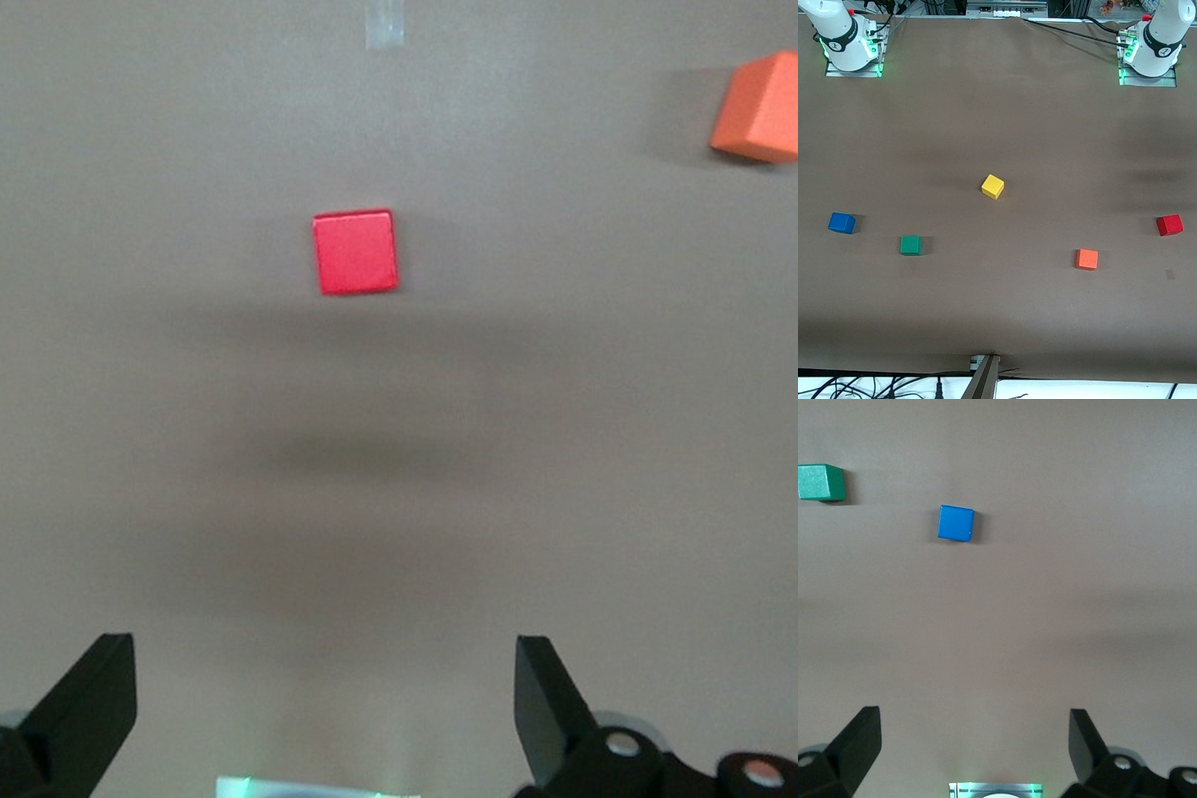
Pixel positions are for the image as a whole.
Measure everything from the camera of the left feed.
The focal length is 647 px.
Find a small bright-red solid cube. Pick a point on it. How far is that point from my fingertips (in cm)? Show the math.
Where the fingertips would meet: at (326, 649), depth ≈ 16.4 cm
Small bright-red solid cube: at (355, 252), depth ≈ 40.6 cm
Ahead = object depth − fingertip depth = 40.6 − 16.4 = 24.2 cm
Right of the fingertips ≈ 0.2 cm
Down from the fingertips ≈ -15.9 cm
Distance = √(ahead² + right² + down²) = √(24.2² + 0.2² + (-15.9)²) = 29.0 cm
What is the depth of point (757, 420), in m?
0.476
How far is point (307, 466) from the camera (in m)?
0.495
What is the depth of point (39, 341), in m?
0.466
